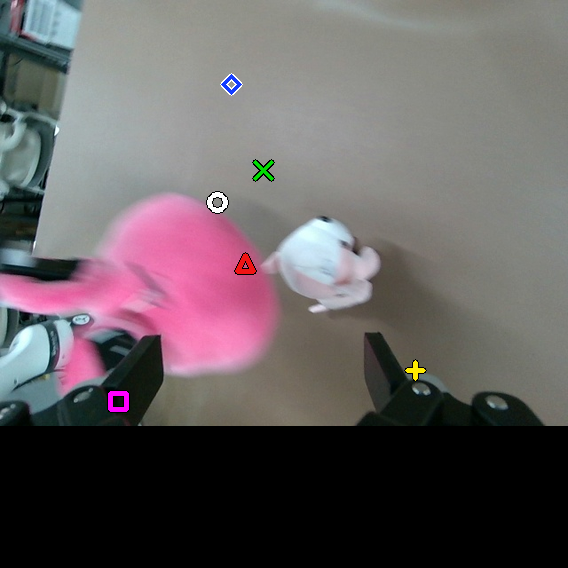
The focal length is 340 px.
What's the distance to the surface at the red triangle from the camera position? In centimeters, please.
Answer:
Estimated at 38.1 centimeters.
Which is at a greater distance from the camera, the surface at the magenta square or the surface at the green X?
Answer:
The more distant is the surface at the green X.
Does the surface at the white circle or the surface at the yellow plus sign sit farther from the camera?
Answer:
The surface at the white circle is the more distant one.
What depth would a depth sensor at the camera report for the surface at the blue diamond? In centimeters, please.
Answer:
75.6 centimeters.
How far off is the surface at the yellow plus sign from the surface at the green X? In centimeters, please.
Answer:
44.6 centimeters
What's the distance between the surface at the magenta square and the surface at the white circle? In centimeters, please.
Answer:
Roughly 67.0 centimeters in a straight line.
